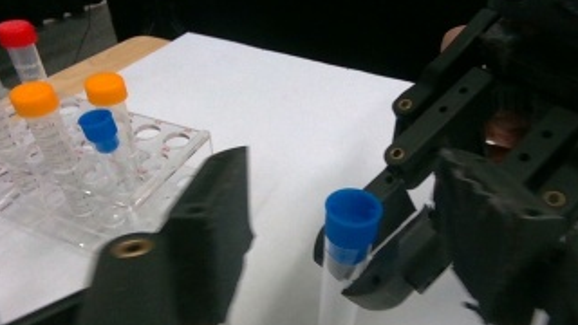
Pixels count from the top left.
How long is the blue cap at (x=94, y=121) please? Answer in cm. Just the number. 2.3
For my depth test, please say which of the blue-capped tube at (x=353, y=206) and the orange cap at (x=35, y=100) is the farther object. orange cap
